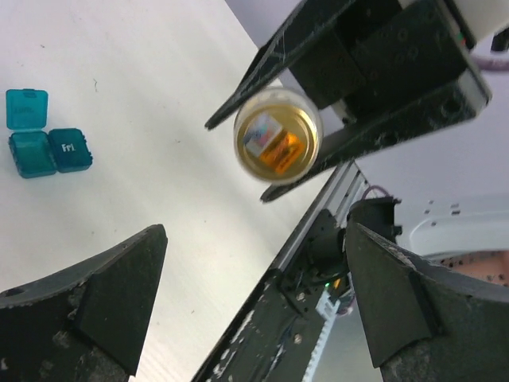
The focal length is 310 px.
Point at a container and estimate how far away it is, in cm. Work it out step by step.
Position in the image: (278, 127)
Edges: (262, 179), (292, 90)
Size in pixels = √((292 − 262)² + (179 − 90)²) = 94 px
Physical size ≈ 4.5 cm
Depth = focal length × physical size / size in pixels = 310 × 4.5 / 94 = 14.8 cm
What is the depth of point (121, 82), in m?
0.373
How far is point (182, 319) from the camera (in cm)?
31.8
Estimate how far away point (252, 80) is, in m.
0.167
